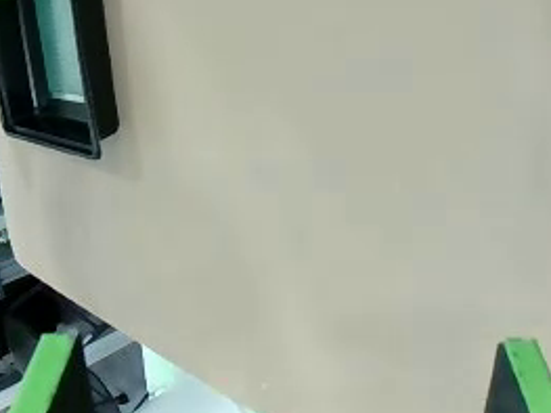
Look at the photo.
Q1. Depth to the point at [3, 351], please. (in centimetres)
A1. 257.5 centimetres.

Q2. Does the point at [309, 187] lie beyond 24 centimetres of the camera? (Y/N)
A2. Y

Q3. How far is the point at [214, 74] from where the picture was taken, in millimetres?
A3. I'd say 432 millimetres.

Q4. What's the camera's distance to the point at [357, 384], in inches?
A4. It's 17.1 inches away.

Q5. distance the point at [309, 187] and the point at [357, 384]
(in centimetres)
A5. I'd say 12.3 centimetres.

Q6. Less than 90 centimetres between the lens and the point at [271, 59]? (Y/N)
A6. Y

